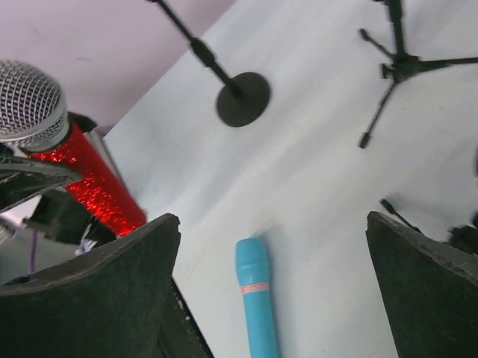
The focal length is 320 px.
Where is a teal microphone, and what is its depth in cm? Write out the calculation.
Position in the image: (252, 255)
Endpoints: (243, 299), (270, 297)
Size in pixels = √((270 - 243)² + (299 - 297)²) = 27 px
Real size ≈ 3.4 cm
Distance from the camera = focal length · real size / size in pixels = 320 · 3.4 / 27 = 40.3 cm
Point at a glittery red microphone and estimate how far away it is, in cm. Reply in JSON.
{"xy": [13, 96], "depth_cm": 17.9}
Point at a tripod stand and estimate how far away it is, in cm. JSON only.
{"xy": [406, 66], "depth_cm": 42.8}
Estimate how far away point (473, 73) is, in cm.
42.6
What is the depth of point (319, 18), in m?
0.58
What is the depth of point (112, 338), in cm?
8.7
